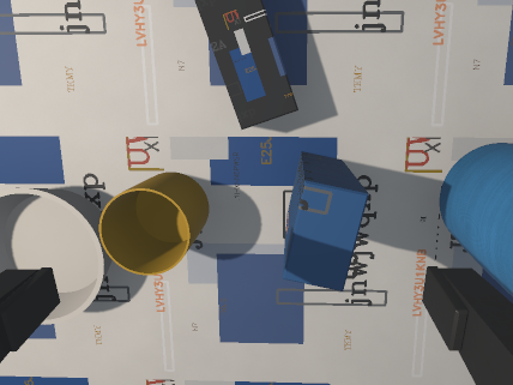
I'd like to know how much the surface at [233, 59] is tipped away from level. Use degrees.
0°

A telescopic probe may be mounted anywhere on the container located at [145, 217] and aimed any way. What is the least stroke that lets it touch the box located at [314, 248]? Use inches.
1.8 inches

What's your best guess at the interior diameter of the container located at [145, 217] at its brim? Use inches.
1.7 inches

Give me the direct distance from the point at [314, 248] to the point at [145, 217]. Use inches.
4.8 inches

